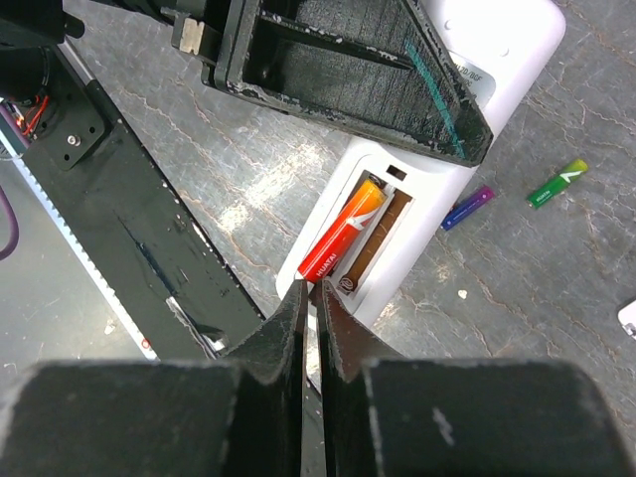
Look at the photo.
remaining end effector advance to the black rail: 164 millimeters
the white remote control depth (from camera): 134 millimeters
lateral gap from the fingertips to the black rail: Left: 174 millimeters
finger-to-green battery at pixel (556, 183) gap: 215 millimeters
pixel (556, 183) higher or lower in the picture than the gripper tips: Higher
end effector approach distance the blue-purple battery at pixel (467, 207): 117 millimeters
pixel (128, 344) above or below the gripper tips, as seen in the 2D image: Below
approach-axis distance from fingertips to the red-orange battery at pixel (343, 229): 11 millimeters
